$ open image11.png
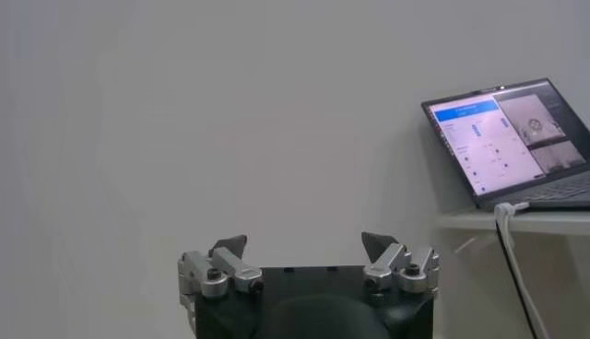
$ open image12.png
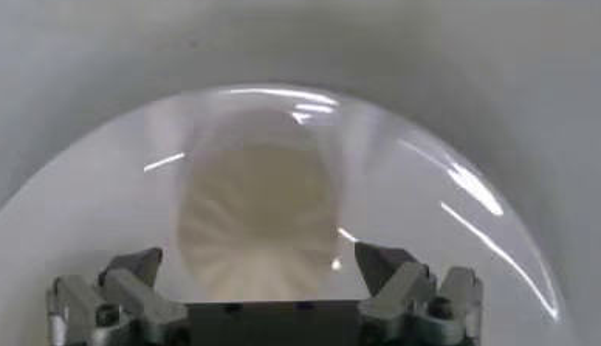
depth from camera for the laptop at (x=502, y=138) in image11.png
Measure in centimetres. 64.0 cm.
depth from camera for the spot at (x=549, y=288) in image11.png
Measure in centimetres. I'd estimate 58.8 cm.
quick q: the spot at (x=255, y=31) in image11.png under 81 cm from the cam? Yes
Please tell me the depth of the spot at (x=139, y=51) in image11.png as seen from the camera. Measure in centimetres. 58.0 cm.
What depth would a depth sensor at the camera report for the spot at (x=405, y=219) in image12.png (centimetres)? It's roughly 27.6 cm from the lens.
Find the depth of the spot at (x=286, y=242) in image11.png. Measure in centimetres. Approximately 60.1 cm.
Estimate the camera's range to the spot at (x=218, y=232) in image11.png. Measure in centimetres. The camera is 57.7 cm from the spot at (x=218, y=232) in image11.png.
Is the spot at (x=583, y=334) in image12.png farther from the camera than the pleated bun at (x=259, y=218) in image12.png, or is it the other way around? The more distant is the spot at (x=583, y=334) in image12.png.
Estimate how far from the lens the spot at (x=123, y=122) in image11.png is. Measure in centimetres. The spot at (x=123, y=122) in image11.png sits about 56.5 cm away.
